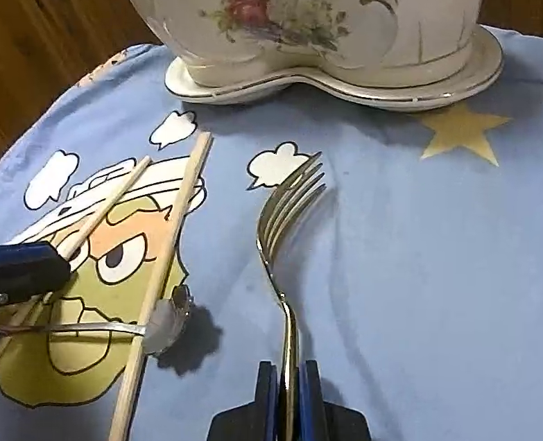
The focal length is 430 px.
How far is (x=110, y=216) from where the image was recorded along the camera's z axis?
20.9cm

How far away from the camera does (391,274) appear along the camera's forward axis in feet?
0.460

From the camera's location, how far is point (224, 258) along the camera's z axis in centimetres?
16.7

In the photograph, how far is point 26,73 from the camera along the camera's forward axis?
3.750 feet

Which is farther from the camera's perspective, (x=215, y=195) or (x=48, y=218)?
(x=48, y=218)

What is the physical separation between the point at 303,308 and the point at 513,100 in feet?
0.469

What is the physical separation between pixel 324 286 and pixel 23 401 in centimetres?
13.6

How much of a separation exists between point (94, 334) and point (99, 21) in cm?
131.0

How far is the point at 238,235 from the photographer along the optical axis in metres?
0.174

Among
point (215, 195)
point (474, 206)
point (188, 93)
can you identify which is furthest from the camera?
point (188, 93)

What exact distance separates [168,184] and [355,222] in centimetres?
10.0

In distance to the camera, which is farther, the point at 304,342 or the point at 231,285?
the point at 231,285

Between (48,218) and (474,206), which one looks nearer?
(474,206)

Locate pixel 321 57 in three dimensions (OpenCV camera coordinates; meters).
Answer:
(0.022, -0.075, 0.185)

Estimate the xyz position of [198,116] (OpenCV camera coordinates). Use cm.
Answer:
(-4.3, -6.2, 24.5)

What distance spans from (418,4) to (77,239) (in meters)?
0.190

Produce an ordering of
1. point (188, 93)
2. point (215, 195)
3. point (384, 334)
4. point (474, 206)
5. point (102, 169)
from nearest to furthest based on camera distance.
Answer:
1. point (384, 334)
2. point (474, 206)
3. point (215, 195)
4. point (188, 93)
5. point (102, 169)

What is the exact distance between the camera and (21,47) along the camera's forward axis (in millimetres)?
1084

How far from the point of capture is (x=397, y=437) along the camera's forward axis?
4.08 inches

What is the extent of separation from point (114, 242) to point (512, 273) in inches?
6.66

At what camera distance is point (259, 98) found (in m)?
0.230

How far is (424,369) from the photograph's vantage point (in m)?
0.114

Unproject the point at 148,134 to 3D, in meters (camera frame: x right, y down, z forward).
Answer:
(-0.074, -0.053, 0.247)
